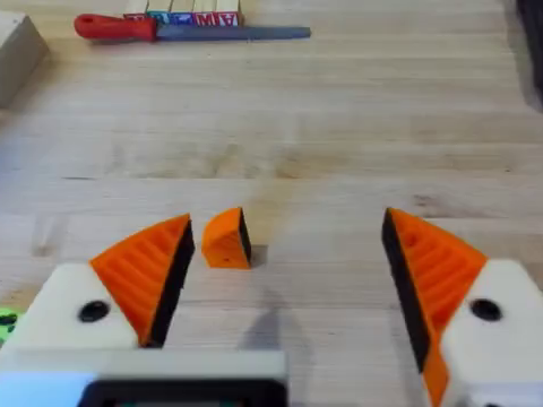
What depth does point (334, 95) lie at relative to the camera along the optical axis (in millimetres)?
493

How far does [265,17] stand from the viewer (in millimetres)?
569

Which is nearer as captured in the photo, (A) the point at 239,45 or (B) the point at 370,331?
(B) the point at 370,331

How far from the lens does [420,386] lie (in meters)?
0.336

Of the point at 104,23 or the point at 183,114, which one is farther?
the point at 104,23

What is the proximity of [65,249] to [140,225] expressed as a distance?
0.247 ft

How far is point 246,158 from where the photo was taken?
45.4 cm

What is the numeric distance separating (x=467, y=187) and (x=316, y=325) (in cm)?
21.3

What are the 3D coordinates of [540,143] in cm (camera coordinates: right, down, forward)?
(29.4, -6.6, 44.5)

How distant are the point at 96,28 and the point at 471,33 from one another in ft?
1.608

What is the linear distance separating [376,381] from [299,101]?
313 mm

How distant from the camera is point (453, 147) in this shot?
44.8cm

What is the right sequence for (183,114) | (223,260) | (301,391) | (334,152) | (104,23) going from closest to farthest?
(301,391) → (223,260) → (334,152) → (183,114) → (104,23)

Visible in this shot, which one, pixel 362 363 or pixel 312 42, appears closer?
pixel 362 363

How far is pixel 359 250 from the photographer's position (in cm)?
39.5

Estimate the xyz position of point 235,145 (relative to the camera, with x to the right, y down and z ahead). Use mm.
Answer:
(-40, -66, 463)

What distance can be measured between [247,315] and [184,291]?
63 millimetres

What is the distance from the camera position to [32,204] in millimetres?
437

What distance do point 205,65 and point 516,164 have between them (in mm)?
383

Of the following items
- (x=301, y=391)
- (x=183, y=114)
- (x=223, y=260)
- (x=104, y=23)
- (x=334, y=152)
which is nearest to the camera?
(x=301, y=391)

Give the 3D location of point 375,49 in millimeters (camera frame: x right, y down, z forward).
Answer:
(134, -200, 530)

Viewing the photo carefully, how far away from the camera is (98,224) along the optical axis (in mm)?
422

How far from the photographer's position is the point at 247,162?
451mm
